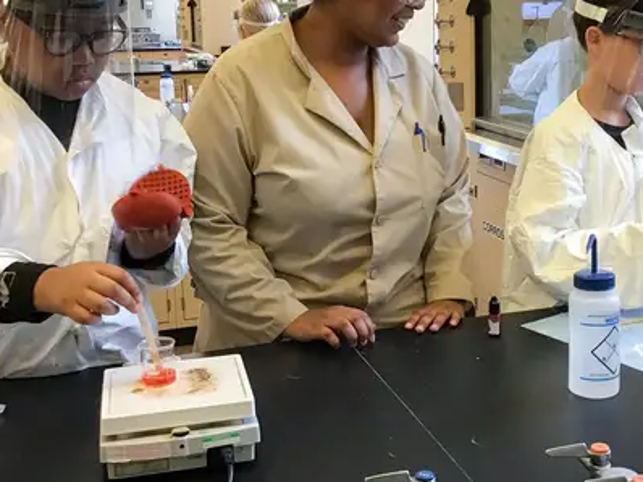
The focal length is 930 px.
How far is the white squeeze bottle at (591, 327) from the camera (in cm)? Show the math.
Edges: (594, 234), (594, 400)
True span: about 21.1 cm
Span in pixels = 400 - 234 = 166 px
Depth = focal length * true span / span in pixels = 930 * 21.1 / 166 = 118.2 cm
